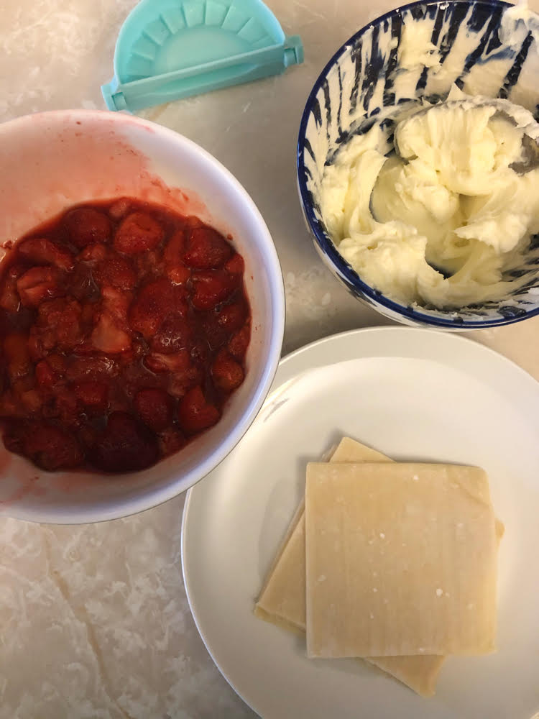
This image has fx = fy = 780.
Prompt: Would you mind estimating how wide the square dough sheet at (293, 588) is, in metres? Return JSON.
Response: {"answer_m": 0.094}

Prompt: Not the length, the width: how wide is the stack of wonton wrapper, in metres? Return JSON.
Response: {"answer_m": 0.096}

Prompt: Along the viewing direction, how far away is the cooked strawberry at (44, 445), in metres? Return JSON.
Response: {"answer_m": 0.325}

